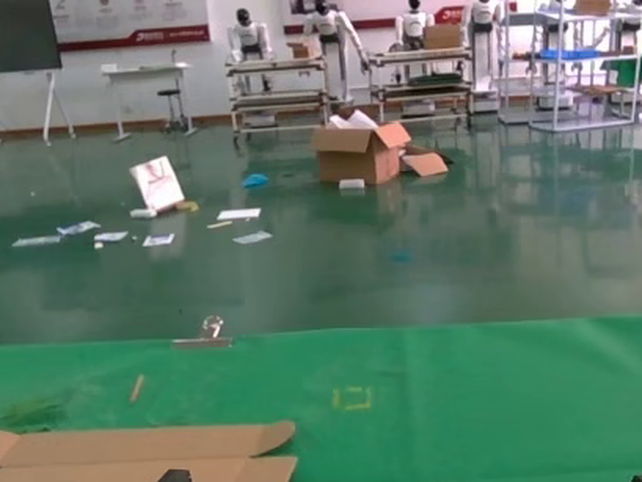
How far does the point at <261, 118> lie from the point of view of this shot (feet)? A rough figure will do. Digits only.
22

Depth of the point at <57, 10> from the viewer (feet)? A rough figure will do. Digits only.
22

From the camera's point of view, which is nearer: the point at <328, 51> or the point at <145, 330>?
point at <145, 330>

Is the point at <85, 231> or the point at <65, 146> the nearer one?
point at <85, 231>

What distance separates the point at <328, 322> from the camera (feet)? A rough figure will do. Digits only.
9

